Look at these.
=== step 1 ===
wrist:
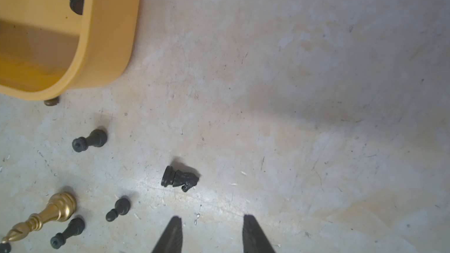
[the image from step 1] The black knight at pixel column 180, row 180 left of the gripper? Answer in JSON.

{"estimate": true}

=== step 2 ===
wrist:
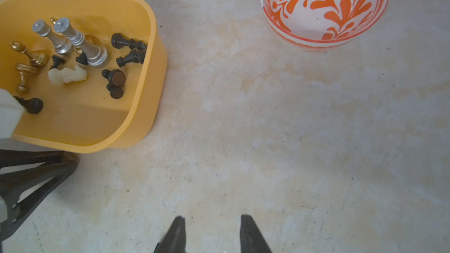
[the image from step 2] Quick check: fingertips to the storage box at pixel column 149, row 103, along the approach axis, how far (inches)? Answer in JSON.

{"estimate_in": 5.1}

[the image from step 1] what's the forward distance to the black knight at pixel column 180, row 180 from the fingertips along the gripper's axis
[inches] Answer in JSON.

{"estimate_in": 2.6}

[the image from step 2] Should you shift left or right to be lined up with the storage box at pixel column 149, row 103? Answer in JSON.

{"estimate": "left"}

